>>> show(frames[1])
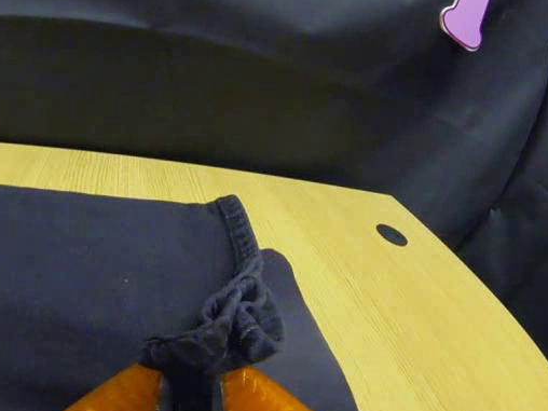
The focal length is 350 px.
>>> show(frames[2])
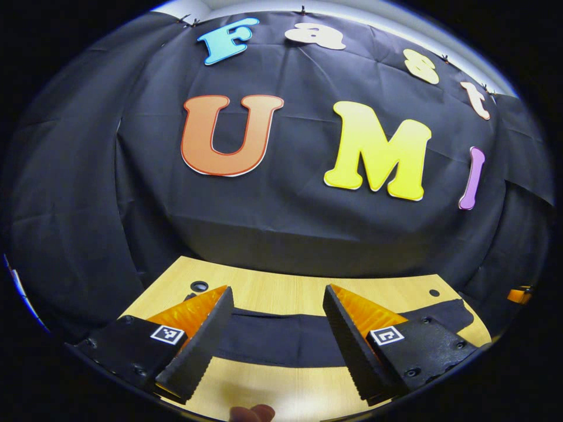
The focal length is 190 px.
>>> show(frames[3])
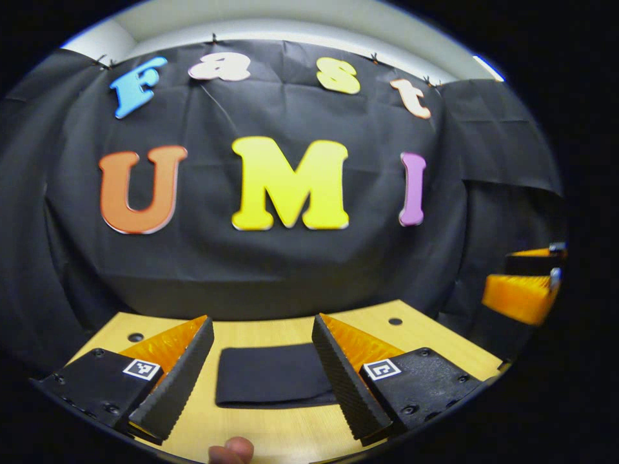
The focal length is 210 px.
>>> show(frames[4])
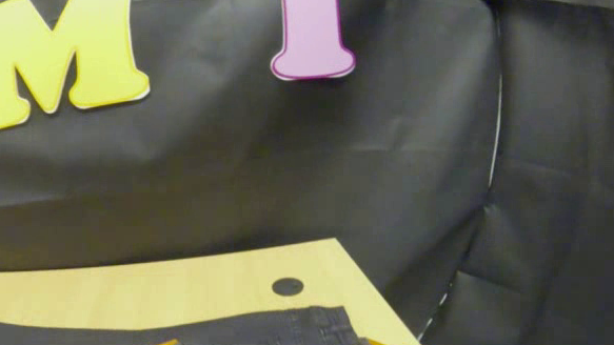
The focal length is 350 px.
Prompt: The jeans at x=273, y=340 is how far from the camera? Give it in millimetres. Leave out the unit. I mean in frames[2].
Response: 323

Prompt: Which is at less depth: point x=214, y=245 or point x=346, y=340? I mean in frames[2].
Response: point x=346, y=340

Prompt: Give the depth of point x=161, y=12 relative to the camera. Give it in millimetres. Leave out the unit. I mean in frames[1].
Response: 300

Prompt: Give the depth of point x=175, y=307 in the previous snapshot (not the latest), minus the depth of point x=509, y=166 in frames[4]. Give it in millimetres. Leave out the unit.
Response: -244

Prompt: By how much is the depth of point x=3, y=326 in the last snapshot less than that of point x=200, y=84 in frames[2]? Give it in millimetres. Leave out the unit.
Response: 129

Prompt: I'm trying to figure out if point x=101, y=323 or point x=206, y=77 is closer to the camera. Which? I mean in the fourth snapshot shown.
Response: point x=101, y=323

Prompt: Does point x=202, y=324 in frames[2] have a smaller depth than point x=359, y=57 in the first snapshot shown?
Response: Yes

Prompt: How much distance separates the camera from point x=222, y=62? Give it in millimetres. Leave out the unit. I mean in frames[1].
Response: 360

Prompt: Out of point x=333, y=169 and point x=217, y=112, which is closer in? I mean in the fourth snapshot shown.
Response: point x=217, y=112

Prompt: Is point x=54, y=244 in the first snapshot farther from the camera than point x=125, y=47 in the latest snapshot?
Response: No

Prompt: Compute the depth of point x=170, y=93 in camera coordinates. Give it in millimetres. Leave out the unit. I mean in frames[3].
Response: 385

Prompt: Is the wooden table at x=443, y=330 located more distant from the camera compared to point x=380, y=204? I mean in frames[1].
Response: No

